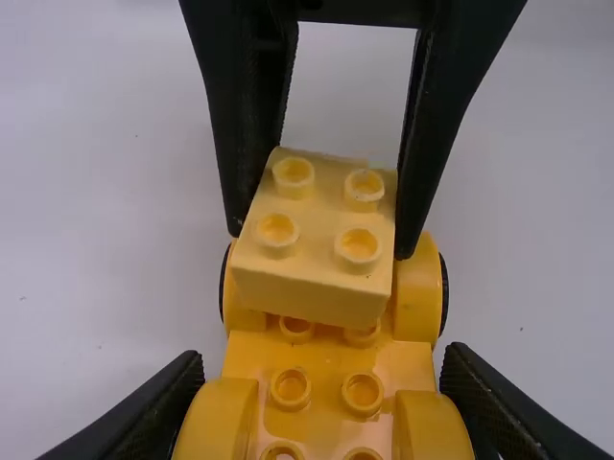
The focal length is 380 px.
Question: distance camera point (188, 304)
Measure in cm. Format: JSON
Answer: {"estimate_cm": 12.5}

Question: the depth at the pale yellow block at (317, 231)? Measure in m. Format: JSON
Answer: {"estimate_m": 0.079}

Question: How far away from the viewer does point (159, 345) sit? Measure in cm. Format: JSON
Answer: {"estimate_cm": 11.5}

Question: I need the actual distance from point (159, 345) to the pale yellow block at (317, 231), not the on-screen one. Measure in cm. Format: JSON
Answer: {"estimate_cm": 7.0}

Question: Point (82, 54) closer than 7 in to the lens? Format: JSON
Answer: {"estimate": false}

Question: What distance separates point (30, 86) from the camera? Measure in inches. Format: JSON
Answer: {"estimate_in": 8.8}

